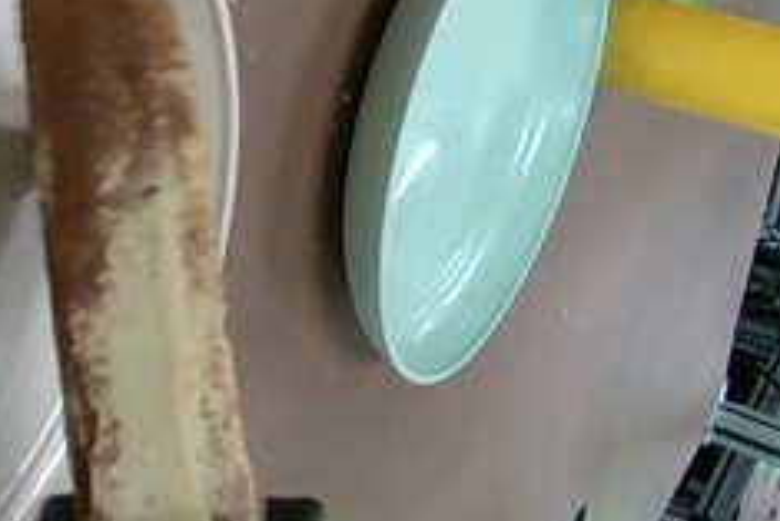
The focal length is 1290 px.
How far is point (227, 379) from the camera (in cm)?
15.4
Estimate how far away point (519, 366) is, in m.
0.697
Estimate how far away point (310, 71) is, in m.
0.387
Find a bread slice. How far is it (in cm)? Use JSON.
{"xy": [170, 516], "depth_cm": 14.3}
